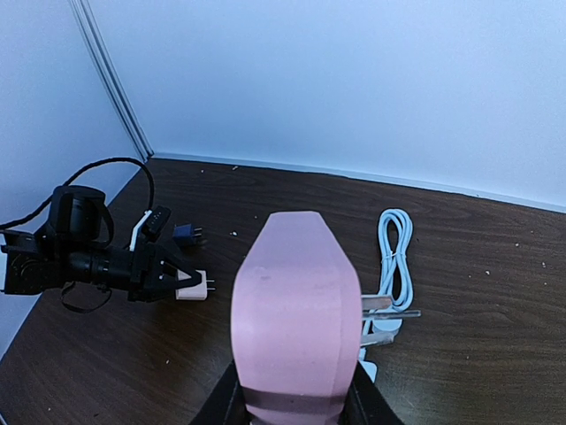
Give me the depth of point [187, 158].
Approximately 0.698 metres
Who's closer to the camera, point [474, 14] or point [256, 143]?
Point [474, 14]
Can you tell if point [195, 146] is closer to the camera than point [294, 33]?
Nope
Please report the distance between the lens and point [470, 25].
Approximately 0.313 metres
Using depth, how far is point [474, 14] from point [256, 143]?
Approximately 0.474 metres
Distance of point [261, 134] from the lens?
Approximately 0.595 metres
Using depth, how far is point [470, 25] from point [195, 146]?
Approximately 0.619 metres
